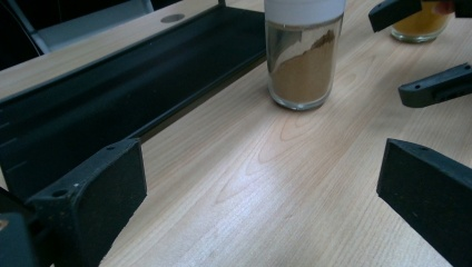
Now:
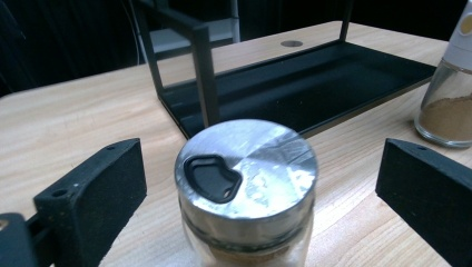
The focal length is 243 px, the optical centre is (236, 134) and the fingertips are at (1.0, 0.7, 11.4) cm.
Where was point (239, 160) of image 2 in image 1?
out of view
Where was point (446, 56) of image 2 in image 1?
[268, 14]
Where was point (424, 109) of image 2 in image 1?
[272, 75]
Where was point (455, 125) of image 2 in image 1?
[295, 86]
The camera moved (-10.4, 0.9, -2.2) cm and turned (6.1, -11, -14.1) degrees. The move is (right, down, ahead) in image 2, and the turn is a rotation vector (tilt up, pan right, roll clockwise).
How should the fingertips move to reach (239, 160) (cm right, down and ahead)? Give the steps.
In image 1: out of view, so can't triangulate
Depth by eye ≈ 9.4 cm
Right of the camera = (x - centre x) * depth / focal length = (239 - 236) * 9.4 / 243 = 0.1 cm
Down from the camera = (y - centre y) * depth / focal length = (160 - 134) * 9.4 / 243 = 1.0 cm
From the fingertips = (right, down, depth) - fingertips = (0.1, 1.0, 9.4) - (1.0, 0.7, 11.4) = (-0.9, 0.3, -2.0) cm
Is that point where the fingertips would close? yes
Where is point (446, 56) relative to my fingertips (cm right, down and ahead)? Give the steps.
In image 1: (268, 14)
Lens distortion: small
Corrected for the turn = (268, 14) rotated by (-6.1, 11, 14.1) degrees = (340, 56)
Disparity in x = 340 - 446 = -106 px
Pixels from centre = 340 - 236 = 104 px
Depth = (focal length * move right - pixels from centre * move ahead) / disparity = (243 * (-10.4) - 104 * (-2.2)) / (-106) = (-2527.2 - (-228.8)) / (-106) = -2298.4 / (-106) = 21.7 cm
Right of the camera ≈ 19.1 cm
Down from the camera ≈ -7.1 cm
From the fingertips = (right, down, depth) - fingertips = (19.1, -7.1, 21.7) - (1.0, 0.7, 11.4) = (18.1, -7.8, 10.3) cm
Is that point where the fingertips would close? no
